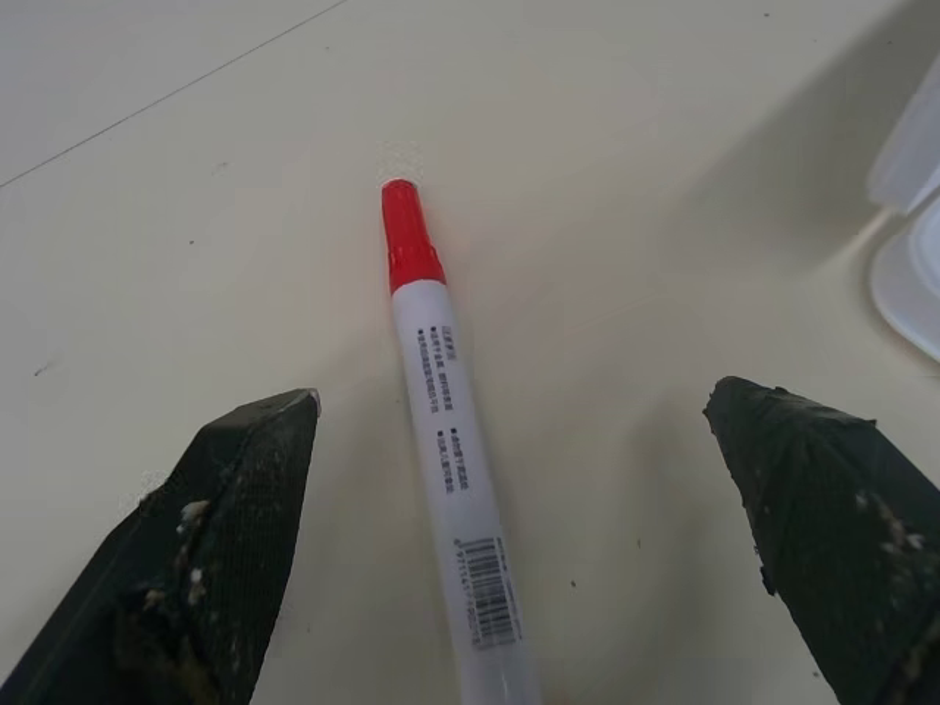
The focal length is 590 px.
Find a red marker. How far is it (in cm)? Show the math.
Location: (442, 426)
Endpoints: (419, 451), (481, 439)
Span in the image = sqrt((481 - 419)^2 + (451 - 439)^2) = 63 px
Actual span ≈ 1.3 cm
Distance from the camera = focal length * actual span / span in the image = 590 * 1.3 / 63 = 12.2 cm
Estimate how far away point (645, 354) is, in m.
0.139
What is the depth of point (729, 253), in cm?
14.9
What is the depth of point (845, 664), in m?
0.067
